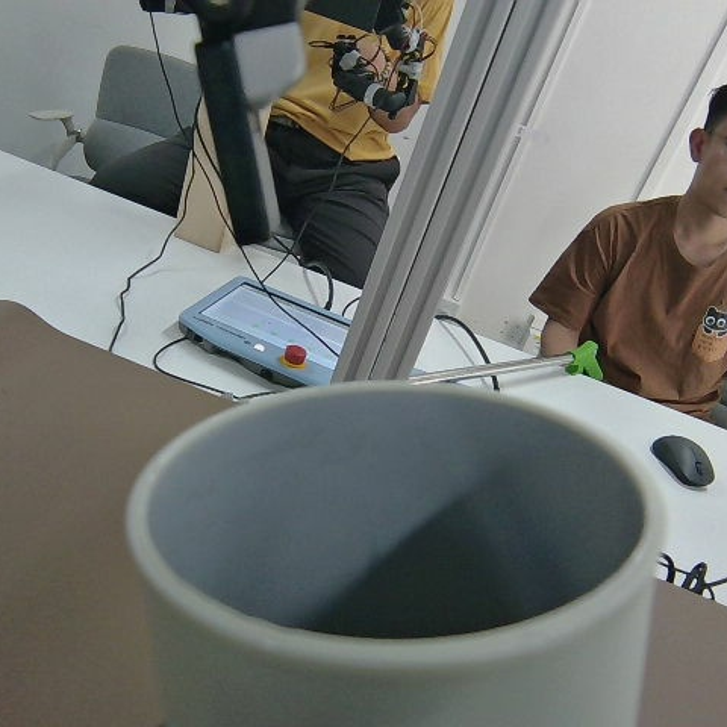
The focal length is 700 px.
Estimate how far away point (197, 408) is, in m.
0.644
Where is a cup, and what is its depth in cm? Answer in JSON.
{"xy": [374, 553], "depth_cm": 15.5}
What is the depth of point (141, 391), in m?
0.642
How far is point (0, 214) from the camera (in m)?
1.144
